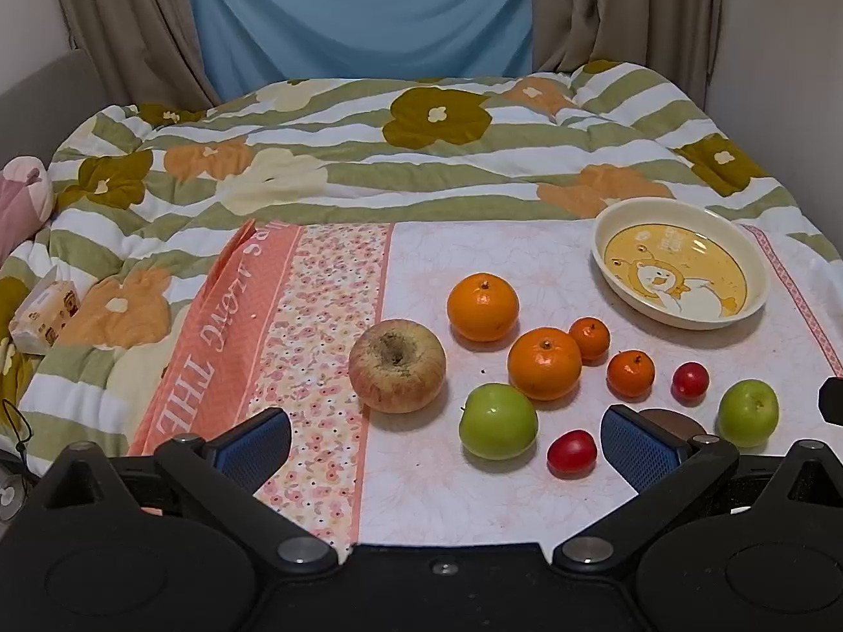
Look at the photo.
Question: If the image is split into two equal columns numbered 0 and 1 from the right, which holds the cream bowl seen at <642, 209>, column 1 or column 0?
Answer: Column 0

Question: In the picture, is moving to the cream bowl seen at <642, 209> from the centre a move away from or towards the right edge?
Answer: Towards

